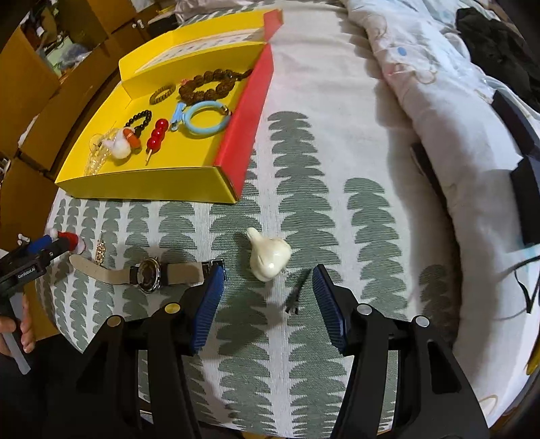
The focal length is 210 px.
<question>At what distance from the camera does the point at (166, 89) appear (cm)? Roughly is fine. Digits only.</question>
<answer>32</answer>
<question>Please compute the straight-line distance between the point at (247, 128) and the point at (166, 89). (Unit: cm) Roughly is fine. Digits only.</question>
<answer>27</answer>
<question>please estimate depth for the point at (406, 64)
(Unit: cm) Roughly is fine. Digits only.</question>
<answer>19</answer>
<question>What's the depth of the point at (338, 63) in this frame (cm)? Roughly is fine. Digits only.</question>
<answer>27</answer>
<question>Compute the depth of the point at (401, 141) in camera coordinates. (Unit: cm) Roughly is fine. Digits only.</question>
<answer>21</answer>
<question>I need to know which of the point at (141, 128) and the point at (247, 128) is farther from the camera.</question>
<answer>point at (141, 128)</answer>
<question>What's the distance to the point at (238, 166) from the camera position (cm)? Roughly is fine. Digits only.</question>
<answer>17</answer>
